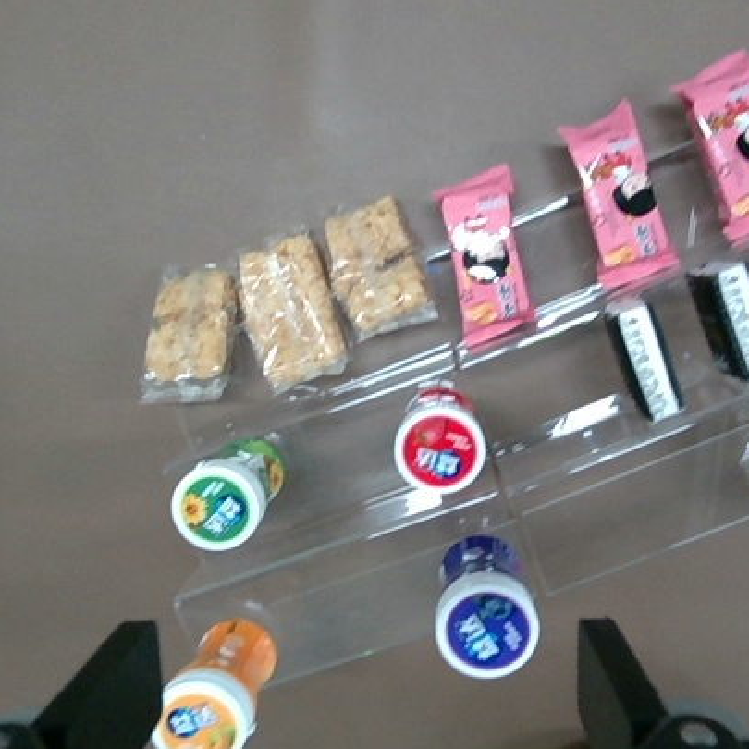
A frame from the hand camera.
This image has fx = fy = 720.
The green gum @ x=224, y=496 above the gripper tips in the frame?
yes

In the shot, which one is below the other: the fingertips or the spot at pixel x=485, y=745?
the spot at pixel x=485, y=745

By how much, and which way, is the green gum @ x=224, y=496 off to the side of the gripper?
11.3 centimetres left

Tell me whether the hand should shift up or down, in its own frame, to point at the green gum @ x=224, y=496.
down

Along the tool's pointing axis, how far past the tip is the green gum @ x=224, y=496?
28.1 centimetres

